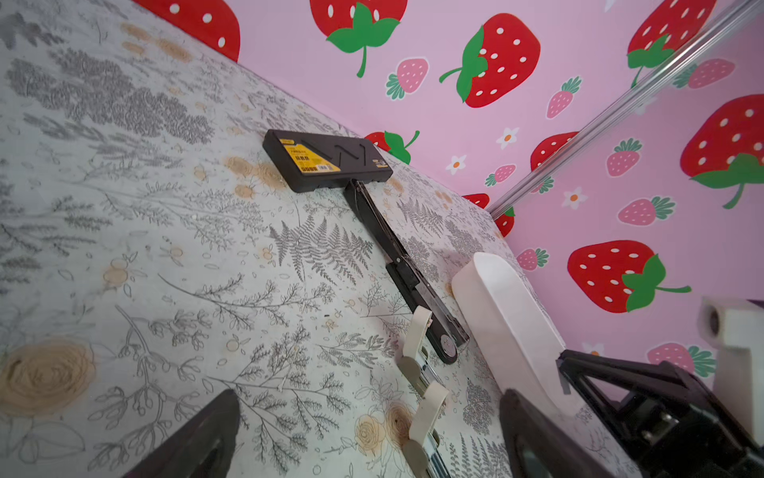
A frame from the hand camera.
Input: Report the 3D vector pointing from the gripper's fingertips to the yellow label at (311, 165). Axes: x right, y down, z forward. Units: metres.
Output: (-0.083, -0.162, 0.281)
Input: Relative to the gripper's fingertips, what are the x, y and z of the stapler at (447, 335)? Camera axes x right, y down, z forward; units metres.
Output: (0.107, 0.062, 0.281)
